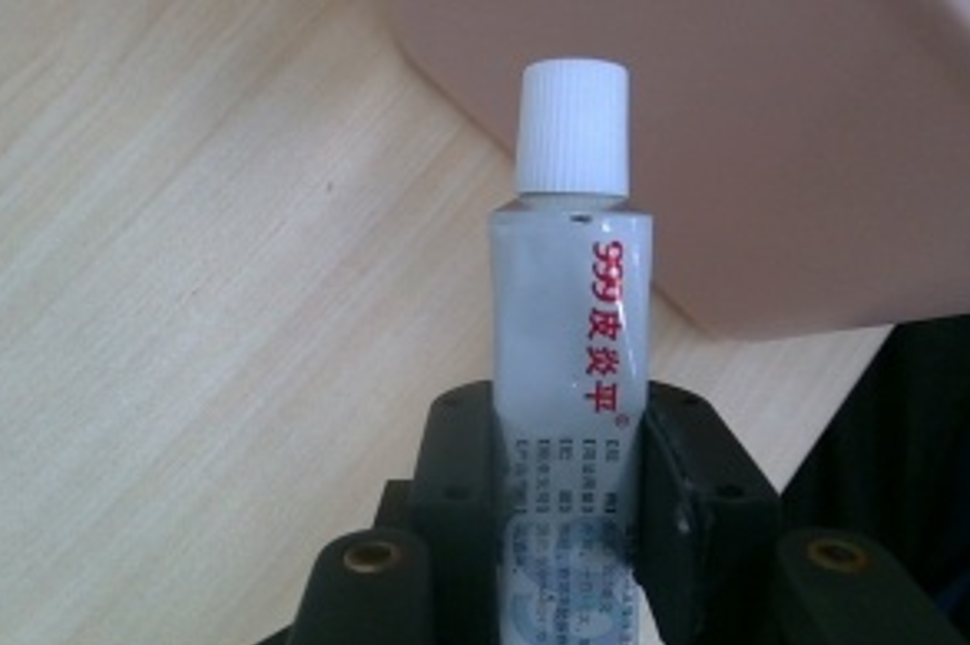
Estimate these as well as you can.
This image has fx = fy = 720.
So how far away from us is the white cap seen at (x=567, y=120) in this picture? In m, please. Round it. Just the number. 0.09
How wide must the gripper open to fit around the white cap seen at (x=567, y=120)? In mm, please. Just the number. 14
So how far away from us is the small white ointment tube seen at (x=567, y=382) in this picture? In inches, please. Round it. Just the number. 4
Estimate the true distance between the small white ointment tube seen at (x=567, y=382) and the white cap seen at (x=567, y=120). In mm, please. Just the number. 32
